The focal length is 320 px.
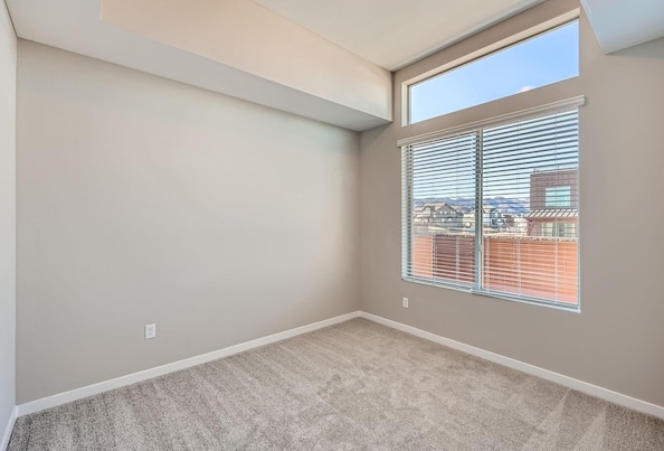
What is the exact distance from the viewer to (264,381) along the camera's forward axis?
2625 mm

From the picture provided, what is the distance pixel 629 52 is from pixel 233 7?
2.93m

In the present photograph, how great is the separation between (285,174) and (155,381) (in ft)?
7.57

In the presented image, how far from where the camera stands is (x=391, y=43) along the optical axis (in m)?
3.20

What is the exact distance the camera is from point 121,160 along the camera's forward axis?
8.30 feet

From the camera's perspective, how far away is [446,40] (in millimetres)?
3160

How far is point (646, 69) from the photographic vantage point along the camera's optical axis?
2193 millimetres

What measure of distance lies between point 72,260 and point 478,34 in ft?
13.1

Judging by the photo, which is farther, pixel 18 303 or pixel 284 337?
pixel 284 337

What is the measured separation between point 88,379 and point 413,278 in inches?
125

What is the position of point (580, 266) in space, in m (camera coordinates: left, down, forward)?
(-1.95, 0.33, 2.48)

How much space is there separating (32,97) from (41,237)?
0.97 metres

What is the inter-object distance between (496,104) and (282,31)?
207cm

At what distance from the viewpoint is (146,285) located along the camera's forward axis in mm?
2662

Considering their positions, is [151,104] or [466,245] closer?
[151,104]

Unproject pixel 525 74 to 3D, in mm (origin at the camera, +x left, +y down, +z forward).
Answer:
(-1719, -1334, 2819)

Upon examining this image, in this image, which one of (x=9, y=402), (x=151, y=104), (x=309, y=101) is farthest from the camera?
(x=309, y=101)

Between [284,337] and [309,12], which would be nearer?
[309,12]

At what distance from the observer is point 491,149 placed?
304 cm

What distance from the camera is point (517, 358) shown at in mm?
2831

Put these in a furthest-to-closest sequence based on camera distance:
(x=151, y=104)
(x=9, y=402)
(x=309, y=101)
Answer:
(x=309, y=101) → (x=151, y=104) → (x=9, y=402)

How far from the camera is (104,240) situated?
2.46 meters

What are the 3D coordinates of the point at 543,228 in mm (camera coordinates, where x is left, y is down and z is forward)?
(-1808, 31, 2703)
